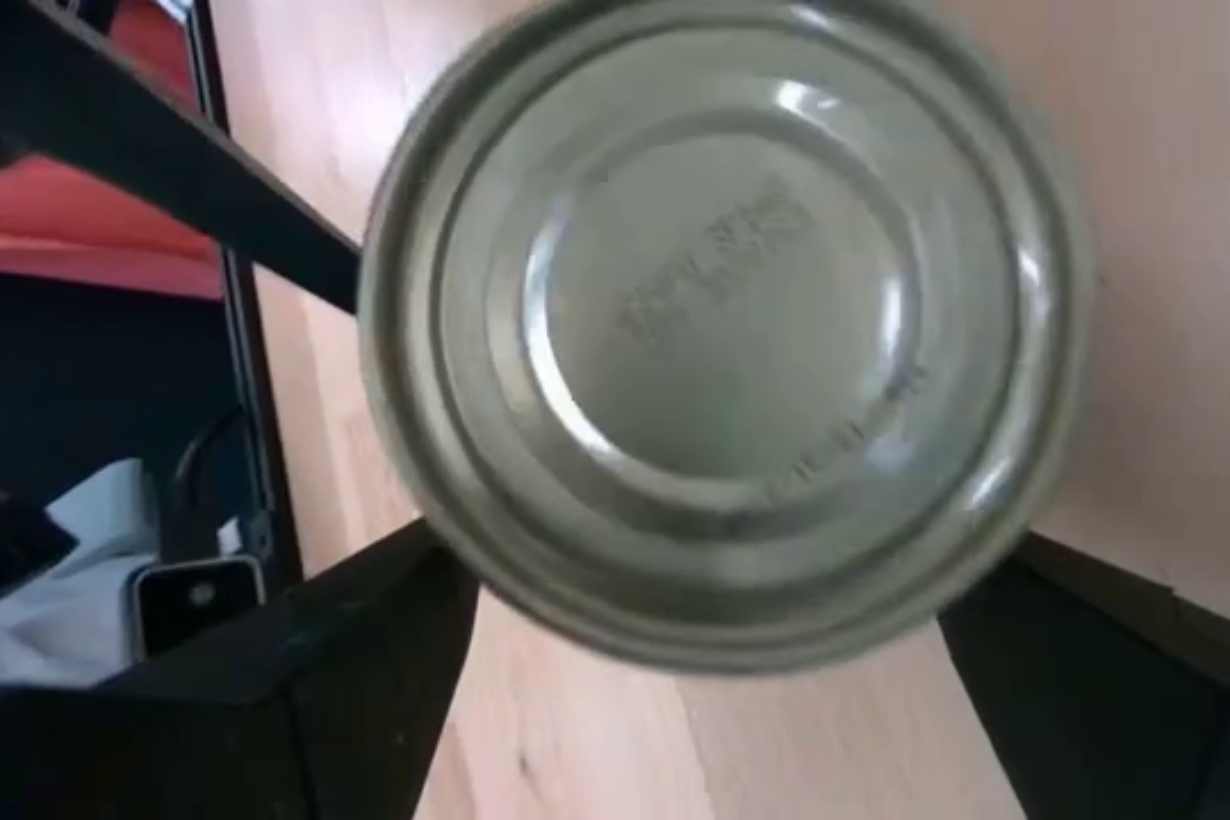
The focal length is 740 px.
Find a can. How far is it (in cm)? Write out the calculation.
Pixel: (727, 276)
Edge pixels: (363, 337), (1085, 337)
Size in pixels = 1085 - 363 = 722 px
True size ≈ 6.7 cm
Distance from the camera = focal length · true size / size in pixels = 740 · 6.7 / 722 = 6.9 cm
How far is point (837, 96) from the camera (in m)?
0.07
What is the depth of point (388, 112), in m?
0.27
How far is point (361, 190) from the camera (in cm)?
28.8
